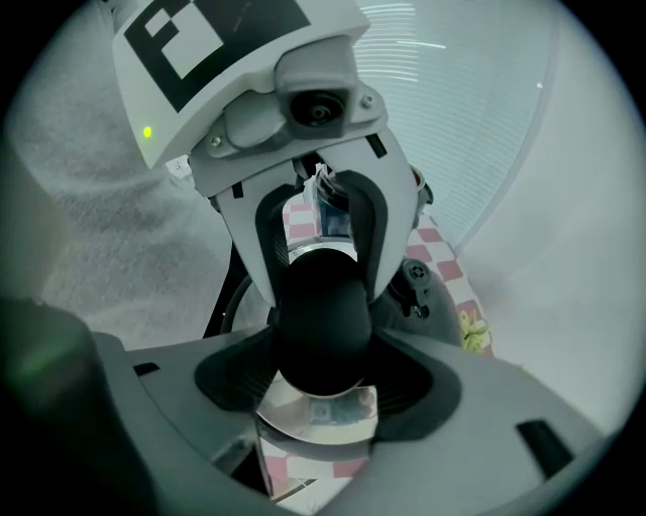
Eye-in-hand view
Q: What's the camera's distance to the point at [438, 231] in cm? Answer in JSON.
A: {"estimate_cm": 46.3}
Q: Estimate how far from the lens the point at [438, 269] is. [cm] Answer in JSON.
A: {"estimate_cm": 37.9}
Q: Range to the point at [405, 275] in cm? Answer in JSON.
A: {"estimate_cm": 12.4}
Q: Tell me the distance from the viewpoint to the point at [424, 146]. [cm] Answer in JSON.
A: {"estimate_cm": 44.0}
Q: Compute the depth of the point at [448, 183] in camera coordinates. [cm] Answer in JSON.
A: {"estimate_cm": 46.6}
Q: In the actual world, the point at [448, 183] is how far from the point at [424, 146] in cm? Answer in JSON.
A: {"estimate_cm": 17.1}
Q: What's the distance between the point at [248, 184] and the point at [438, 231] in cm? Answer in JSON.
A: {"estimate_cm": 58.6}
